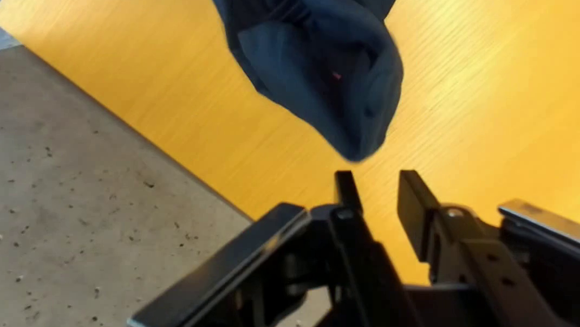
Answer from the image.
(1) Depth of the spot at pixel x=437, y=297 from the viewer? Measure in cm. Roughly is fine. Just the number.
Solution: 9
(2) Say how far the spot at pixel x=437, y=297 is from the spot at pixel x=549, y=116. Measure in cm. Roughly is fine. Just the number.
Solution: 42
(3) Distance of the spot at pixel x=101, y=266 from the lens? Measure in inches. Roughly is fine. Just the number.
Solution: 12
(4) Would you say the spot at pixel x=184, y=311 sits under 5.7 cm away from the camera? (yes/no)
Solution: no
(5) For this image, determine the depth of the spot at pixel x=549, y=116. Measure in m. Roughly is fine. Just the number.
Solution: 0.42
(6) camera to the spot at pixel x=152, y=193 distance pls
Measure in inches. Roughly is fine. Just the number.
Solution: 16
